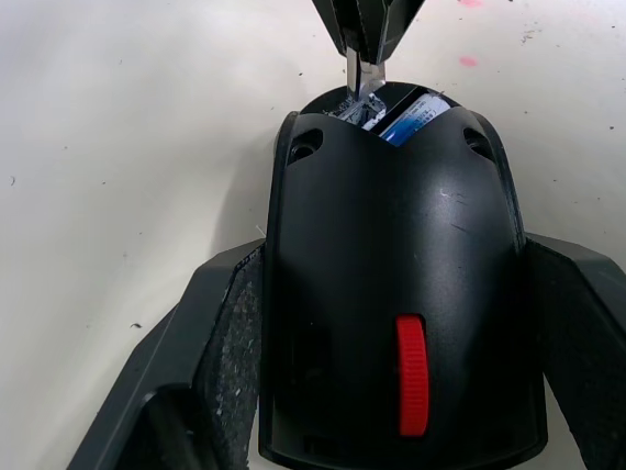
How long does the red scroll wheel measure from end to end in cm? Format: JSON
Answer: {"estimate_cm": 2.0}
